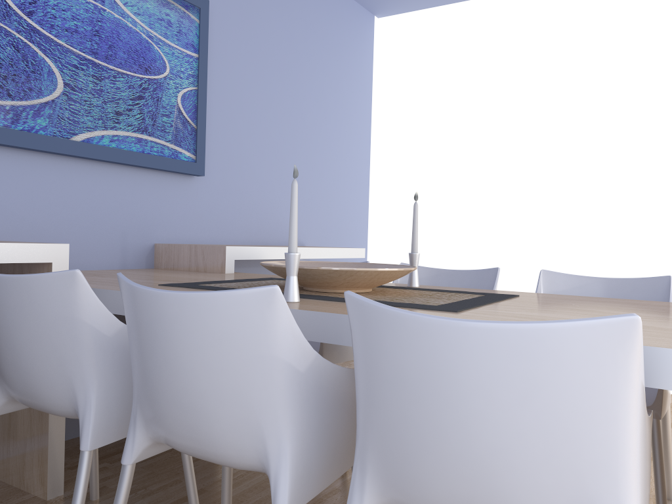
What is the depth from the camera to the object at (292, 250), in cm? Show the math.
Edges: (294, 166), (291, 302)
Real size across the line of sight ≈ 34.5 cm
Size in the image = √((294 − 291)² + (302 − 166)²) = 136 px
Focal length ≈ 580 px
Distance from the camera = focal length × real size ÷ size in the image = 580 × 34.5 ÷ 136 = 147.1 cm
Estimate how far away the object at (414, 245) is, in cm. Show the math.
Edges: (416, 192), (414, 286)
Real size across the line of sight ≈ 34.5 cm
Size in the image = √((416 − 414)² + (286 − 192)²) = 94 px
Distance from the camera = focal length × real size ÷ size in the image = 580 × 34.5 ÷ 94 = 212.9 cm
